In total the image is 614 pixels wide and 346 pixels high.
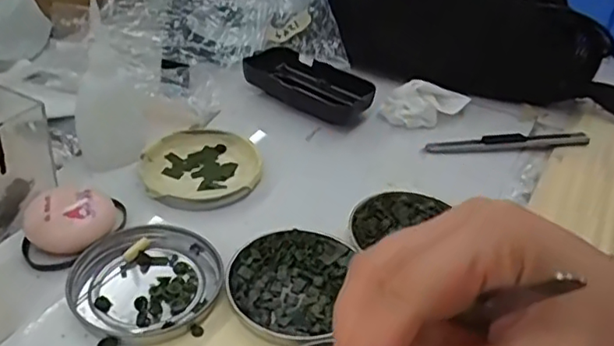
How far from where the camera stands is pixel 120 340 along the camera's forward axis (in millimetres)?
298

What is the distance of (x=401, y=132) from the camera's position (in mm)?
471

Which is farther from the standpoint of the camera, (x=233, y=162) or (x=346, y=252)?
(x=233, y=162)

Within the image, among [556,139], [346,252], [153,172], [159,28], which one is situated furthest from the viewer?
[159,28]

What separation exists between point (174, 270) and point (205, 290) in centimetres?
2.3

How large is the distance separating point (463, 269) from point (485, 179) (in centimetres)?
26.3

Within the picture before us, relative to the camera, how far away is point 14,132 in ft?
1.09

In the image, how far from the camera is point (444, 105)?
0.49 m

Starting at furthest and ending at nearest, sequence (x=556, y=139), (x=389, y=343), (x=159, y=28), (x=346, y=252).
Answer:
1. (x=159, y=28)
2. (x=556, y=139)
3. (x=346, y=252)
4. (x=389, y=343)

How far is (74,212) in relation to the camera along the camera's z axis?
0.34 meters

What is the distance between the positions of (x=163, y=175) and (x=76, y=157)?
63mm

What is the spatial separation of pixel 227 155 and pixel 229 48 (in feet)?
0.44

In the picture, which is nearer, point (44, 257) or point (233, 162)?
point (44, 257)

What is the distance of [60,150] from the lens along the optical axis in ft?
1.37

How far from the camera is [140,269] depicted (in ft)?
1.12

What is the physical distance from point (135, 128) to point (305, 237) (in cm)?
14.9

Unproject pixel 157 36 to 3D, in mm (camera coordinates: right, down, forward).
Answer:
(-128, -117, 514)

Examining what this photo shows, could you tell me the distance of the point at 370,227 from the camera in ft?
1.21

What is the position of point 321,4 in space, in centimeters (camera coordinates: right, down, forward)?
(1.3, -15.6, 55.6)

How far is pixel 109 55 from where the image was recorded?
377mm

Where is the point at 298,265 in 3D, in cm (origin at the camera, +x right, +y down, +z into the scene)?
(-0.5, 5.3, 34.4)

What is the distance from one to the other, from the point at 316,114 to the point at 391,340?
0.31 meters
